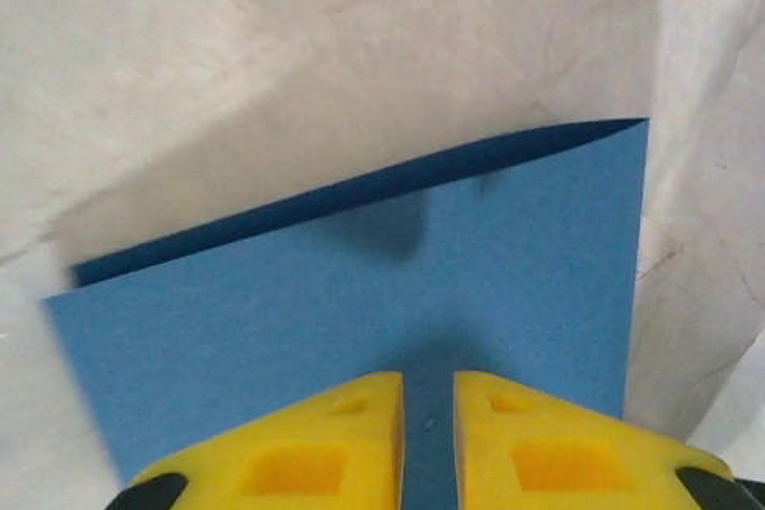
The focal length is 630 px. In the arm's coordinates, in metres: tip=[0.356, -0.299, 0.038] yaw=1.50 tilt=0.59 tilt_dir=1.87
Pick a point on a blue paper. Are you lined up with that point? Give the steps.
Blue paper: pixel (490, 262)
Spot straight below the gripper: (374, 353)
Error right in the image ≈ 0.013 m
Error up in the image ≈ 0.019 m
Image right, in the arm's axes = (cos(yaw), sin(yaw)) = (cos(1.50), sin(1.50)) = (0.071, 0.997)
Image up, in the arm's axes = (-sin(yaw), cos(yaw)) = (-0.997, 0.071)
Move = error right · image right + error up · image up = 0.013 · (0.071, 0.997) + 0.019 · (-0.997, 0.071) = (-0.018, 0.014) m
Goal = tip + move = (0.356, -0.299) + (-0.018, 0.014) = (0.338, -0.285) m
Length of the move = √((-0.018)² + 0.014²) = 0.023 m
Lined up (within 0.02 m)? 0.023 ≥ 0.02, so no
